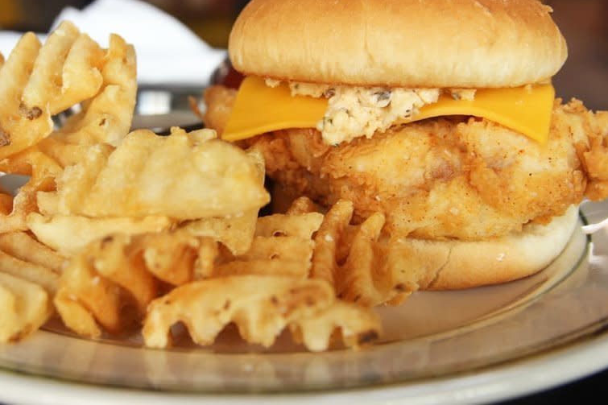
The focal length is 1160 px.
[INFO] larger camera distance the top bun @ [398, 28] or the waffle fry @ [259, 312]: The top bun.
[INFO] farther from viewpoint the white napkin @ [149, 39] vs the bottom bun @ [494, 255]: The white napkin.
[INFO] est. distance the point at [287, 178] to the bottom bun @ [494, 255]: 3.0 inches.
[INFO] measured distance the white napkin @ [149, 39] to the orange cheese slice @ [310, 109]: 9.0 inches.
[INFO] nearer the camera, the point at [122, 54] or the point at [185, 195]: The point at [185, 195].
[INFO] foreground pick, the point at [19, 245] vs the point at [287, 178]: The point at [19, 245].
[INFO] depth of the orange cheese slice @ [310, 109]: 15.1 inches.
[INFO] dist the top bun @ [398, 28] to the waffle fry @ [259, 312]: 4.4 inches.
